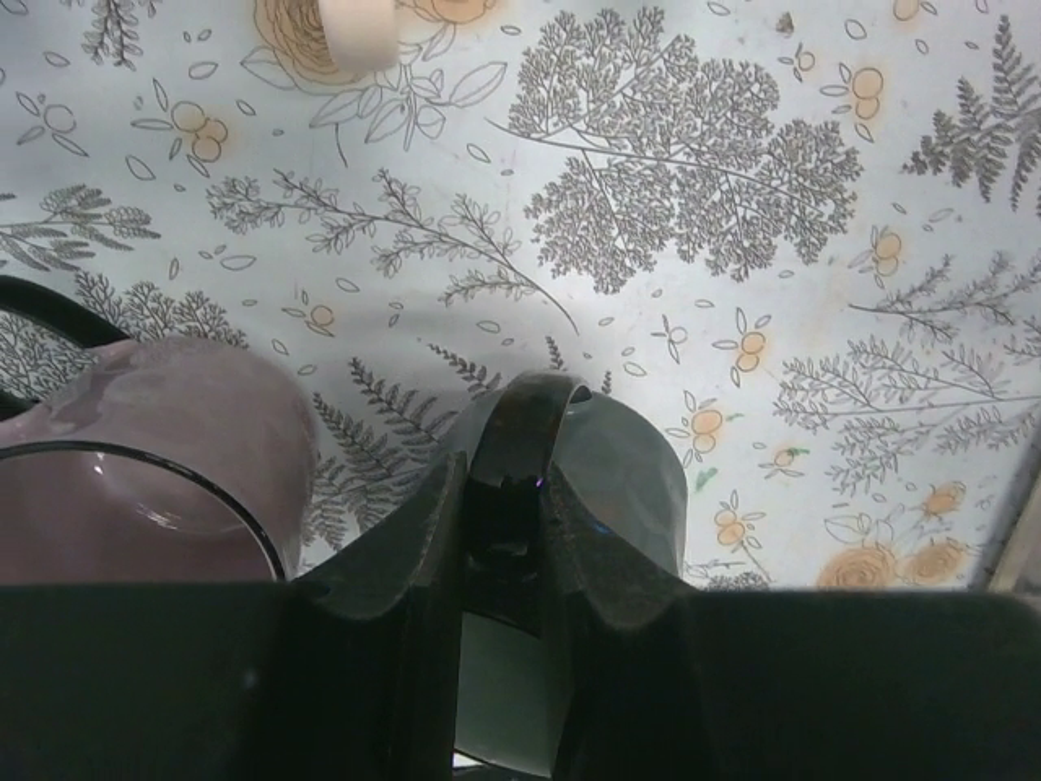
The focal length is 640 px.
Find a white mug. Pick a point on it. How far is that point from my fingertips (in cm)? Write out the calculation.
Where the fingertips would meet: pixel (501, 473), depth ≈ 14.9 cm
White mug: pixel (360, 28), depth ≈ 12.4 cm
Forward = object depth − fingertip depth = 12.4 − 14.9 = -2.5 cm
Right of the fingertips ≈ -2.8 cm
Down from the fingertips ≈ -9.0 cm
Straight-line distance = √(forward² + right² + down²) = √((-2.5)² + (-2.8)² + (-9.0)²) = 9.8 cm
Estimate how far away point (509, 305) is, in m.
0.230
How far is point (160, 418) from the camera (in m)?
0.157
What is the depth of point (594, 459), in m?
0.171
